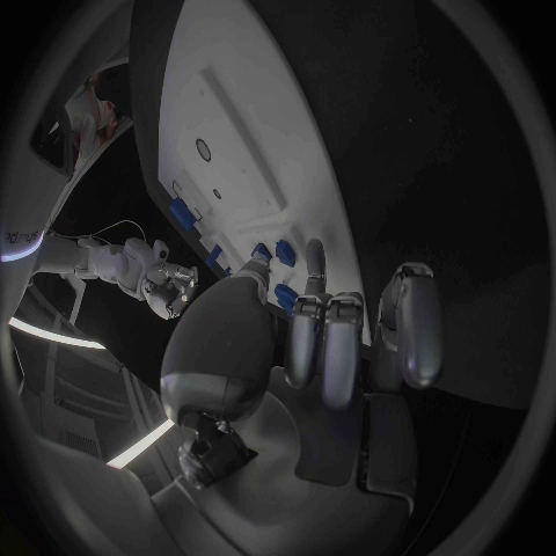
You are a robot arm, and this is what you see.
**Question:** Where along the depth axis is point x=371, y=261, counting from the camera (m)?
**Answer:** 0.124m

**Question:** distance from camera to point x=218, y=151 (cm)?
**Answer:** 11.6cm

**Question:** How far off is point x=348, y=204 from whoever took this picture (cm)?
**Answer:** 10.3cm

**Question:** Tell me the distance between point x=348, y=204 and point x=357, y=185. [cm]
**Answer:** 1.5cm

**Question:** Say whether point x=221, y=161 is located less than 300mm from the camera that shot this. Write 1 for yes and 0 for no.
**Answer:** 1

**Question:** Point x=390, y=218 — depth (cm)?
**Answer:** 8.7cm

